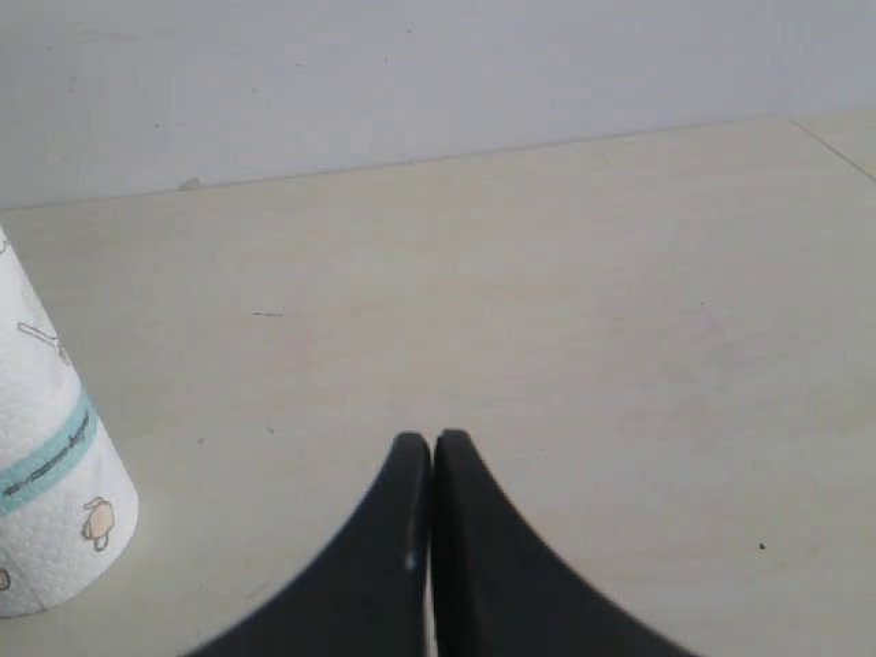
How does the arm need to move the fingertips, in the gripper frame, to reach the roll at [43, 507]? 16.3 centimetres to the left, then 10.9 centimetres down, then 13.8 centimetres forward
